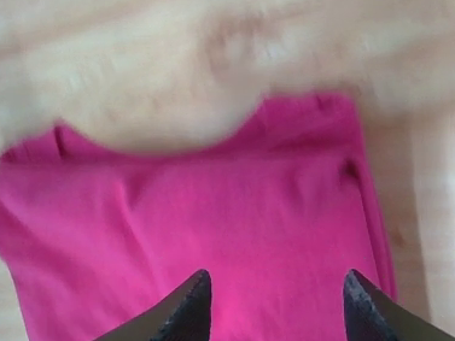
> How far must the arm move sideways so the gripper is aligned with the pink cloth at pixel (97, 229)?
left: 9 cm
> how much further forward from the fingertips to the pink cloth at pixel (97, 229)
approximately 7 cm
